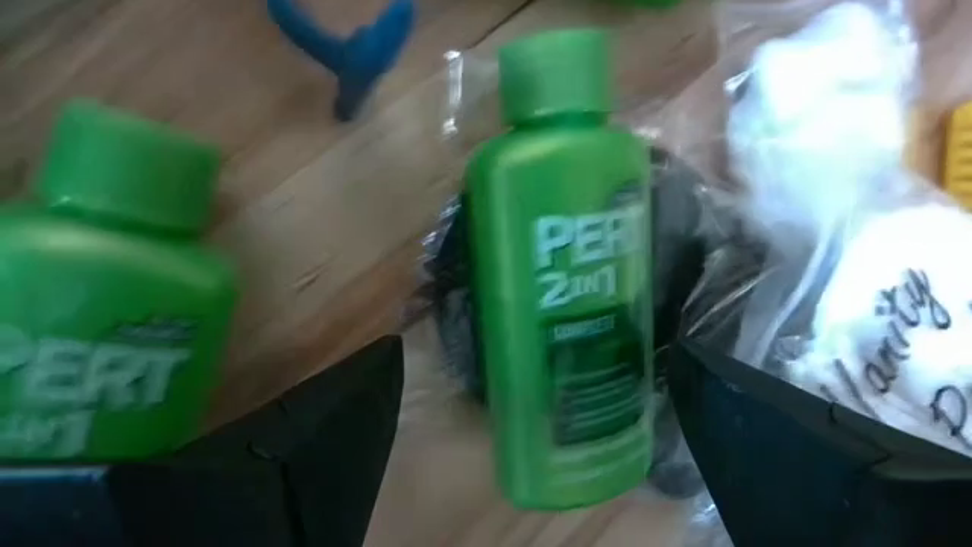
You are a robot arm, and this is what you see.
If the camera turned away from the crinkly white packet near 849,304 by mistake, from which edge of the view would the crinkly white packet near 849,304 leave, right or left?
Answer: right
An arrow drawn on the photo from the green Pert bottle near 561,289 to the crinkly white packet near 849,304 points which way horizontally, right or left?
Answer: right
